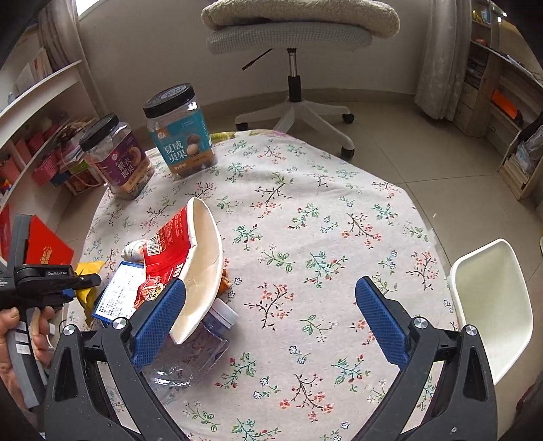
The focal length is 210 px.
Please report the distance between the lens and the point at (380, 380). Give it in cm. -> 15.1cm
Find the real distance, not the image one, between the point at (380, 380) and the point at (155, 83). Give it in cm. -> 143.1cm
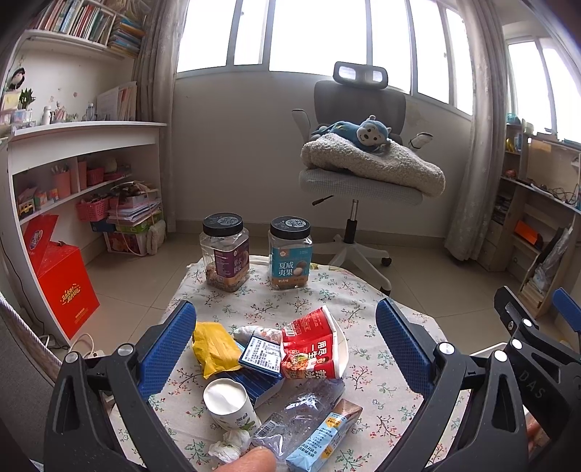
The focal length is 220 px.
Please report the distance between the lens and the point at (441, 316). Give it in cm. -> 80.6cm
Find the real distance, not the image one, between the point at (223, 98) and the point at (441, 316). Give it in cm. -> 164.9cm
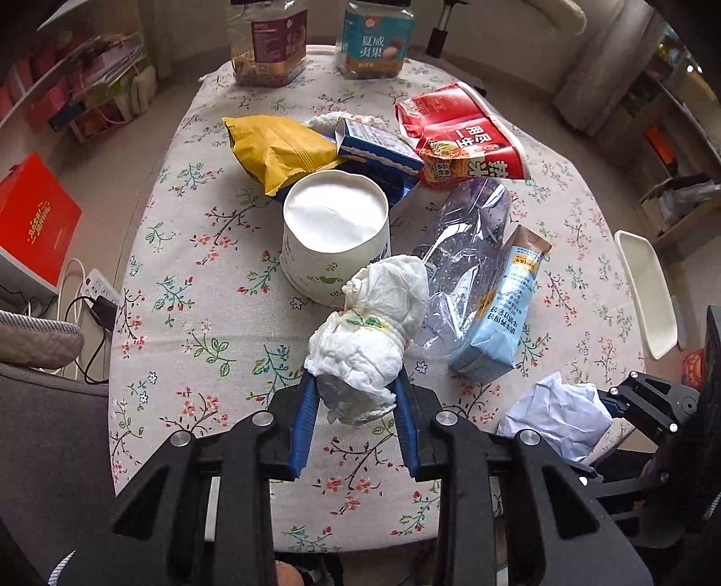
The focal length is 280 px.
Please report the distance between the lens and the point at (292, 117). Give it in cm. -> 27.8cm
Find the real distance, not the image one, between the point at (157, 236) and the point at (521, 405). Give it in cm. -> 32.5cm
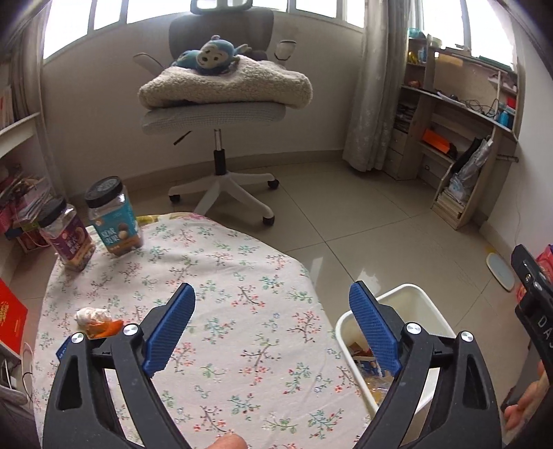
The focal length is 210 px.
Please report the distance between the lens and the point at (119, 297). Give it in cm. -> 31.9cm
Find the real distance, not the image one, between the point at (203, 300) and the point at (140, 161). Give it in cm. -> 113.5cm
